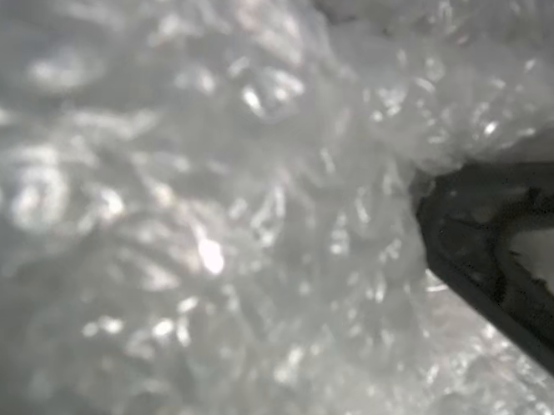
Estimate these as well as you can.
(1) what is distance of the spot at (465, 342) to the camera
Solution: 11.7 cm.
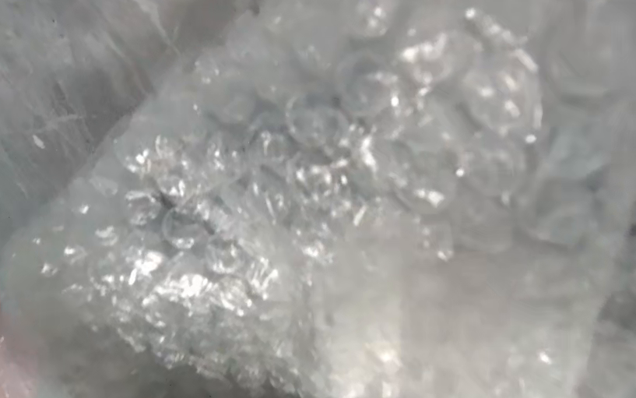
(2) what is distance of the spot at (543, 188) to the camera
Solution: 10.9 cm.
